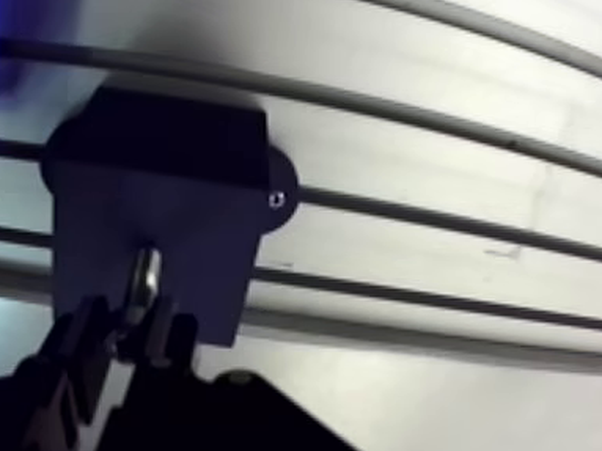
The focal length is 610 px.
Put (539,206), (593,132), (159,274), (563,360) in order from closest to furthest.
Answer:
(159,274) < (593,132) < (539,206) < (563,360)

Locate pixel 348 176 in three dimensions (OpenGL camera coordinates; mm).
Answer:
(22, 23, -281)

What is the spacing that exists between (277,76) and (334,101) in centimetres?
2.8

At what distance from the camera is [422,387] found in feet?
1.146

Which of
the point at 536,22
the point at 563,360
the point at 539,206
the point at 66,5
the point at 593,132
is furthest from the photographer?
the point at 563,360

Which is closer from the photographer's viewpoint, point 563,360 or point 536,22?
point 536,22

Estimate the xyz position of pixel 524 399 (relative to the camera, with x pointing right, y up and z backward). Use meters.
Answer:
(0.149, -0.112, -0.366)

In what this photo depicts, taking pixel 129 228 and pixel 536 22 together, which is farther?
pixel 536 22

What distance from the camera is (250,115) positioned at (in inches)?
9.86

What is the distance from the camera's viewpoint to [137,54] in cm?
24.6

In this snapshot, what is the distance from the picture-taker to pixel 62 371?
0.404ft

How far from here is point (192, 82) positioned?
249 mm

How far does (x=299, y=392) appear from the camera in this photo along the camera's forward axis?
34.3 centimetres

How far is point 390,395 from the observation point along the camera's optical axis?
351 millimetres

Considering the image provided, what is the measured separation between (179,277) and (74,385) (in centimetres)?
8.8

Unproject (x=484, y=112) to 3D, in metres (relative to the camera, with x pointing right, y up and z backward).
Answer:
(0.085, 0.052, -0.266)

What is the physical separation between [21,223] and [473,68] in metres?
0.228

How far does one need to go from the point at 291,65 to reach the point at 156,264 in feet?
0.343

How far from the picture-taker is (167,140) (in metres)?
0.215

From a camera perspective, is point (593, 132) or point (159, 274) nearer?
point (159, 274)

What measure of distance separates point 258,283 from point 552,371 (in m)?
0.198

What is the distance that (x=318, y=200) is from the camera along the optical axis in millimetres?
291

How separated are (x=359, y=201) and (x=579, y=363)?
0.196 metres
